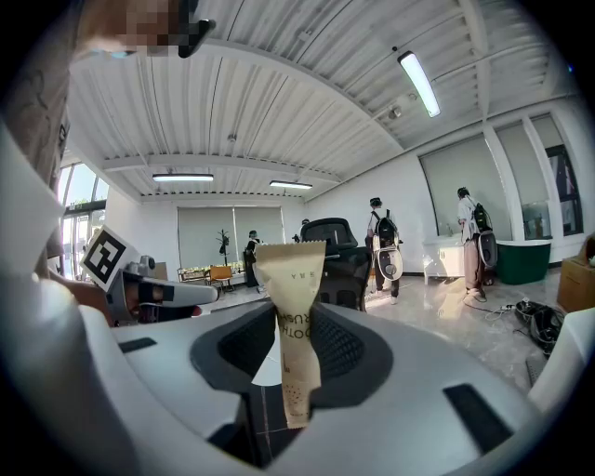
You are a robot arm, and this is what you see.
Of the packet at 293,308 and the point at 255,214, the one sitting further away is the point at 255,214.
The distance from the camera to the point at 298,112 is 1.6 meters.
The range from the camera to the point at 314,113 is 1.7 meters.
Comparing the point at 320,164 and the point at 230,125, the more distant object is the point at 320,164.
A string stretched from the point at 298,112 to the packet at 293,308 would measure 2.4 meters.
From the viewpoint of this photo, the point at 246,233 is 4.4 meters away.
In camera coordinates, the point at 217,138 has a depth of 1.8 meters.
